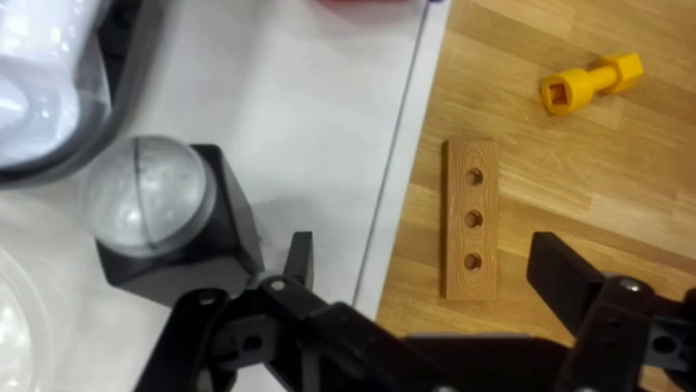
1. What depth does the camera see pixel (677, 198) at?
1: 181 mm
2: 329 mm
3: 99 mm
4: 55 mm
2
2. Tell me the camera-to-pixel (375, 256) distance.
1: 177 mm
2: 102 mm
1
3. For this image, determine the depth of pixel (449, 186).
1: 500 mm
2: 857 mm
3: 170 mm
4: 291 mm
4
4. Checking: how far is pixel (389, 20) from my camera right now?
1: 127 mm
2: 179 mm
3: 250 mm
2
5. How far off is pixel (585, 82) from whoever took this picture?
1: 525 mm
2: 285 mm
2
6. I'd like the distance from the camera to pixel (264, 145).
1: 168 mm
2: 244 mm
1
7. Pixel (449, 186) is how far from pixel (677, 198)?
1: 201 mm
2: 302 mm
1
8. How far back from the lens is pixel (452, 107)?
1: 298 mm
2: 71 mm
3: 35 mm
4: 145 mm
1
